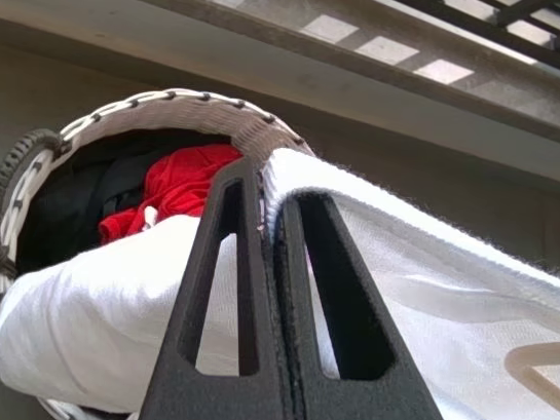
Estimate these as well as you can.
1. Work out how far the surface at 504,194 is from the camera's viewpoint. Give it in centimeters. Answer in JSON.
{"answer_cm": 149.4}
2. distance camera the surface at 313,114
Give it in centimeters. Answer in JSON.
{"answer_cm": 114.9}
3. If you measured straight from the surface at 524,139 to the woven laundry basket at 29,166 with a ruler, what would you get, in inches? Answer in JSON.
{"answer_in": 36.6}
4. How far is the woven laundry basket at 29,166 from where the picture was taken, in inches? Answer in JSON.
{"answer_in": 22.8}
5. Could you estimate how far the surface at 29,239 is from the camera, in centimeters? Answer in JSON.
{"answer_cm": 63.8}
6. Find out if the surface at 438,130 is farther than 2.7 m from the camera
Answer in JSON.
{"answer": false}
